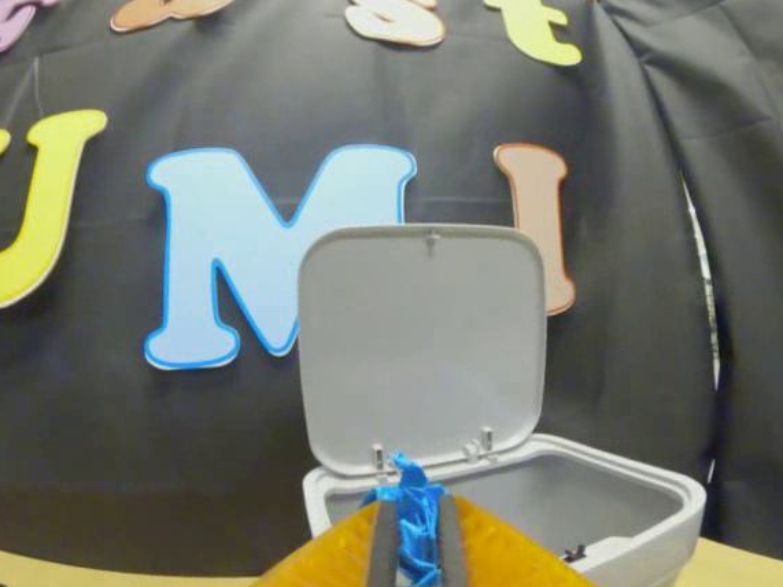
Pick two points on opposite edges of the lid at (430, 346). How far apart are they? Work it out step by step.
True size ≈ 20.5 cm
Opposite edges: (300, 354), (545, 340)
Size in pixels = √((545 - 300)² + (354 - 340)²) = 245 px
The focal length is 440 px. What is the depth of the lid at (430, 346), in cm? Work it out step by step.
Depth = focal length · true size / size in pixels = 440 · 20.5 / 245 = 36.8 cm
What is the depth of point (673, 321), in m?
0.747
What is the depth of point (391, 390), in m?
0.340
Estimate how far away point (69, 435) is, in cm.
43.4
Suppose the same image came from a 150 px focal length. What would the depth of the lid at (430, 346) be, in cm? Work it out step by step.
Depth = focal length · true size / size in pixels = 150 · 20.5 / 245 = 12.6 cm
